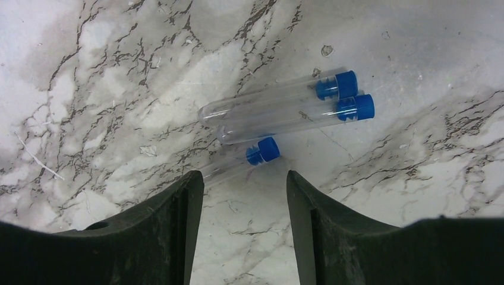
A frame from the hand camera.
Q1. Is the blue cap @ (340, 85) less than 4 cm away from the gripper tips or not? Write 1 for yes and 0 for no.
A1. 0

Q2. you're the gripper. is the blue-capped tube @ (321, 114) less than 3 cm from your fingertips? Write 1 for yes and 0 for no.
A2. 0

